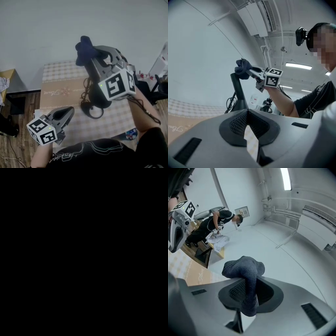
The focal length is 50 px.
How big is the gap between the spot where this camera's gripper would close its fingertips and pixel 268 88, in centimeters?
20.9

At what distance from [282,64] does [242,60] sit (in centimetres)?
262.3

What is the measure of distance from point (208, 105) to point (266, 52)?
230.4cm

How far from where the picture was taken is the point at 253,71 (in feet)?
0.87

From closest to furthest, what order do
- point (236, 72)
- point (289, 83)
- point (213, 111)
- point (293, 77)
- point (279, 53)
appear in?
point (236, 72)
point (213, 111)
point (279, 53)
point (293, 77)
point (289, 83)

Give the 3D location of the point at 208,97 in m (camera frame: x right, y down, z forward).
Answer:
(-0.769, 0.234, 0.688)

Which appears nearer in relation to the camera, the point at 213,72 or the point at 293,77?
the point at 213,72

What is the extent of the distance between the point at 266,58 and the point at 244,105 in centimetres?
217.9

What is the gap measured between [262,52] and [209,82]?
192.0 cm

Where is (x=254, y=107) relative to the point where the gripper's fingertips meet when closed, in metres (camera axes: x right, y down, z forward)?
(0.151, 1.113, 2.190)

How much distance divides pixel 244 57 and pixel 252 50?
67.9 cm

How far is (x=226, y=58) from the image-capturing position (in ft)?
3.01

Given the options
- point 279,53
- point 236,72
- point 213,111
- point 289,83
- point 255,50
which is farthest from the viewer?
point 289,83

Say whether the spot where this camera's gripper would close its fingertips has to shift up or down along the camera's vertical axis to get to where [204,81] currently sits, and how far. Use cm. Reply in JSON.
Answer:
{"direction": "up", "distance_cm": 10.4}

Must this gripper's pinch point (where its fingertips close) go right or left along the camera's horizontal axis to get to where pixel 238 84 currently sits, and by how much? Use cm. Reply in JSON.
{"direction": "left", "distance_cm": 6.9}

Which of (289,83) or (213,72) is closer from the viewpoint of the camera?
(213,72)

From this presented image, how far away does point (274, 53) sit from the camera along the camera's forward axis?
8.036 ft

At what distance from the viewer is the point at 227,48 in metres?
0.88

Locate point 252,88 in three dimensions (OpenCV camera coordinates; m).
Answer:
(0.009, 0.231, 2.232)

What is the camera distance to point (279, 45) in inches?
73.50

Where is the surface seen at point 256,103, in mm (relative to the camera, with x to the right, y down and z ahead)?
(271, 1022, 2453)

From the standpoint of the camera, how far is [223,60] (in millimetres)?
861

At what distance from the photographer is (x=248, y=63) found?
244 mm

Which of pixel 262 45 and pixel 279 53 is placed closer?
pixel 262 45

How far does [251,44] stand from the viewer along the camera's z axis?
1.68 meters

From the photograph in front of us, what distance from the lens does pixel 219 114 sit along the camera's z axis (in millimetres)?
573

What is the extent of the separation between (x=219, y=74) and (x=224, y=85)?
0.26 m
